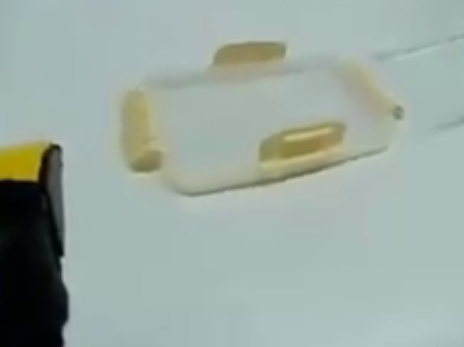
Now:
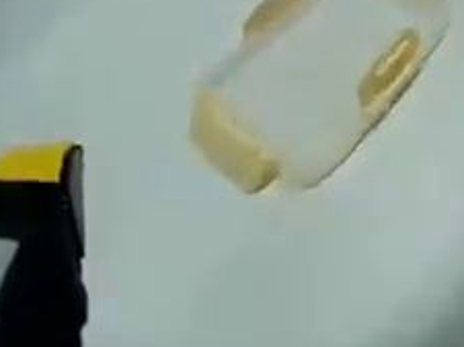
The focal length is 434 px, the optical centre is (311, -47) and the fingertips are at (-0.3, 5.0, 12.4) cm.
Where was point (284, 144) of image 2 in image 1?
[181, 152]
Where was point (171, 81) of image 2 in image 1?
[134, 64]
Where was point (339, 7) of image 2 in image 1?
[305, 84]
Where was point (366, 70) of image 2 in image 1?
[277, 131]
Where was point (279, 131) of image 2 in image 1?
[184, 142]
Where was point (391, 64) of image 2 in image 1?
[303, 139]
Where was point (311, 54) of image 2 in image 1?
[254, 105]
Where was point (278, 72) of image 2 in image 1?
[217, 103]
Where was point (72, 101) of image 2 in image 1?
[46, 39]
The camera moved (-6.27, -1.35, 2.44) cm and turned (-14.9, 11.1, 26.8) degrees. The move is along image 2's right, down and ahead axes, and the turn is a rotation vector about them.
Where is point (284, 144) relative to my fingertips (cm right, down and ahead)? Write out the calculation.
Same point in image 1: (181, 152)
Lens distortion: noticeable, but triangulation still works here
Without the rotation = (181, 152) rotated by (14.9, -11.1, -26.8) degrees = (181, 91)
Shift in x = 181 − 284 = -103 px
Pixels from centre = 181 − 311 = -130 px
Depth = (focal length × move right − pixels from centre × move ahead) / shift = (434 × (-6.27) − (-130) × 2.44) / (-103) = (-2721.18 − (-317.2)) / (-103) = -2403.98 / (-103) = 23.3 cm
Right of the camera ≈ -1.6 cm
Down from the camera ≈ 11.1 cm
Offset = (right, down, depth) − fingertips = (-1.6, 11.1, 23.3) − (-0.3, 5.0, 12.4) = (-1.3, 6.1, 10.9) cm
Between the fingers? no
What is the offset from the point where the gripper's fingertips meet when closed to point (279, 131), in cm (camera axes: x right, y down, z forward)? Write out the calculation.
Same point in image 1: (184, 142)
Lens distortion: noticeable, but triangulation still works here
Without the rotation = (184, 142) rotated by (14.9, -11.1, -26.8) degrees = (179, 82)
Shift in x = 179 − 279 = -100 px
Pixels from centre = 179 − 311 = -132 px
Depth = (focal length × move right − pixels from centre × move ahead) / shift = (434 × (-6.27) − (-132) × 2.44) / (-100) = (-2721.18 − (-322.08)) / (-100) = -2399.1 / (-100) = 24.0 cm
Right of the camera ≈ -1.9 cm
Down from the camera ≈ 10.5 cm
Offset = (right, down, depth) − fingertips = (-1.9, 10.5, 24.0) − (-0.3, 5.0, 12.4) = (-1.6, 5.5, 11.6) cm
Between the fingers? no
